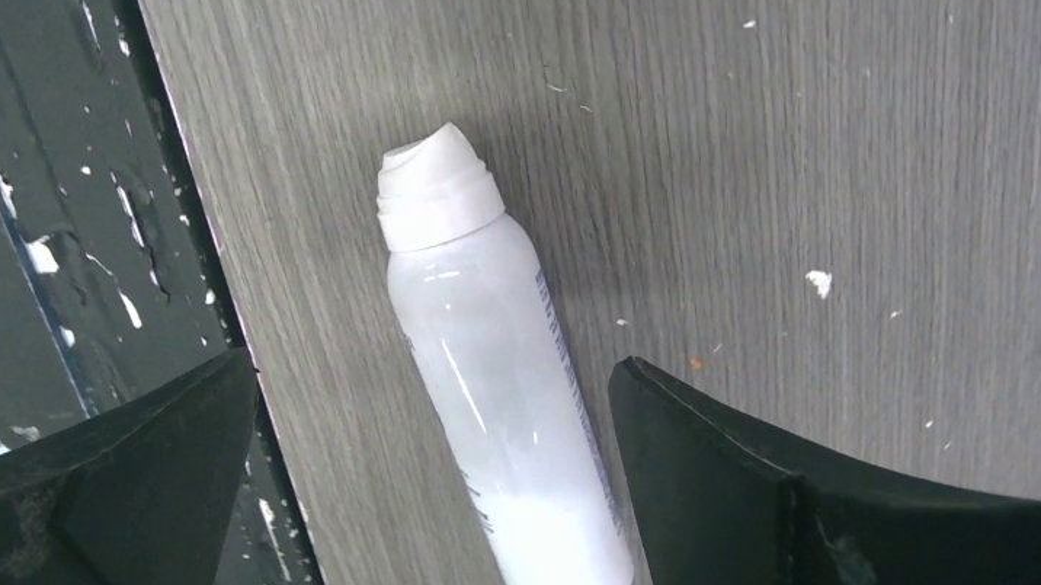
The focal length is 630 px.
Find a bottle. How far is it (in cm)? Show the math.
Location: (465, 278)
Edge pixels: (435, 405), (566, 354)
Apparent size = sqrt((566 - 435)^2 + (405 - 354)^2) = 141 px
Real size: about 4.0 cm
Distance from the camera = focal length * real size / apparent size = 630 * 4.0 / 141 = 17.9 cm
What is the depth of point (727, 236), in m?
0.195
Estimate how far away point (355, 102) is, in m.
0.189
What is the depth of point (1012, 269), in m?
0.192
